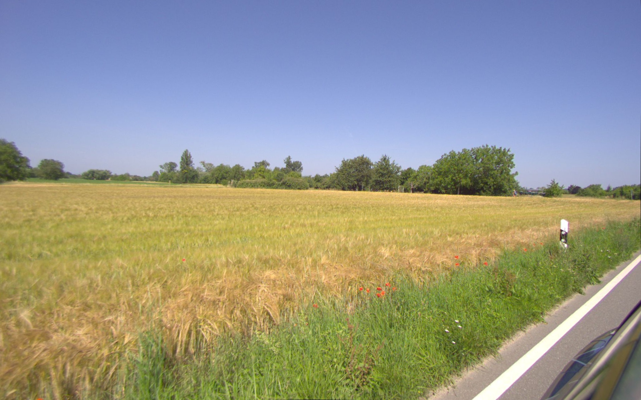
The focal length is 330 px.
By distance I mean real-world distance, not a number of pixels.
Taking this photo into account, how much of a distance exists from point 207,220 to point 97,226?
371cm

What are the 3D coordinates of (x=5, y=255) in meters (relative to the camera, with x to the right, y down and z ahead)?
(-6.29, 1.15, 6.70)

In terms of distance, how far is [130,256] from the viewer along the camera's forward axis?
23.5 ft

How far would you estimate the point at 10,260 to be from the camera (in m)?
6.61

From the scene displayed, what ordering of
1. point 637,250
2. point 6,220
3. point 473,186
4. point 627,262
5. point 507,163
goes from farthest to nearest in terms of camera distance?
1. point 473,186
2. point 507,163
3. point 6,220
4. point 637,250
5. point 627,262

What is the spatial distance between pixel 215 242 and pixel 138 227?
3374mm

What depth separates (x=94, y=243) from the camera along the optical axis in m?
7.85

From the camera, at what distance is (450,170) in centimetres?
7058

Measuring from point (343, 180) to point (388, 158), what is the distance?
1187 cm

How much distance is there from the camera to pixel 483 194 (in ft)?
219

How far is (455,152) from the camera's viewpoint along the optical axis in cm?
6860

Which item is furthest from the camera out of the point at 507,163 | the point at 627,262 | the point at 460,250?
the point at 507,163

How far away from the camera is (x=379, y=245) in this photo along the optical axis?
776cm

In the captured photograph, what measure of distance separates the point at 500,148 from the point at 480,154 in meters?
3.85

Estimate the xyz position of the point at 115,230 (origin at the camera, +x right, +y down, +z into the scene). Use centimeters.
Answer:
(-591, 97, 975)

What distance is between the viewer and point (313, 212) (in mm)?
18509

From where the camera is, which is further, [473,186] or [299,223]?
[473,186]

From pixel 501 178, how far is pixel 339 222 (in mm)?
60442

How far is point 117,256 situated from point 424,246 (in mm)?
6851

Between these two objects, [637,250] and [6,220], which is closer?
[637,250]

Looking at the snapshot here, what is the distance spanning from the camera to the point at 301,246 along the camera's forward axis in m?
8.06

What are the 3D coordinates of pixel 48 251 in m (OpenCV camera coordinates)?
(-5.82, 1.15, 7.20)

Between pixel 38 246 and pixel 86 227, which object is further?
pixel 86 227
